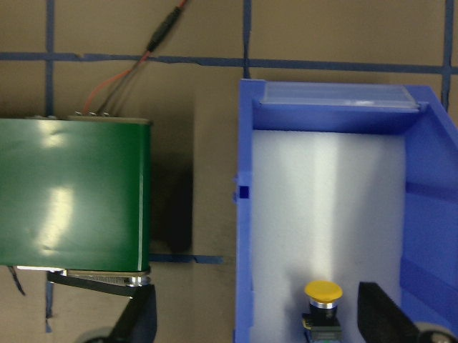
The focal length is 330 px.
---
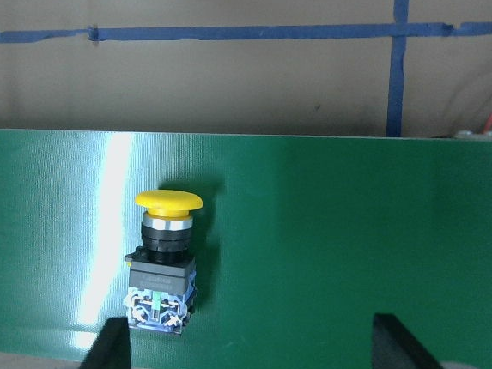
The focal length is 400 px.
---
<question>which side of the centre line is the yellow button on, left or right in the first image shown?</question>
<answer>right</answer>
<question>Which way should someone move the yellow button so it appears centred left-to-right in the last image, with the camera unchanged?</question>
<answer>right</answer>
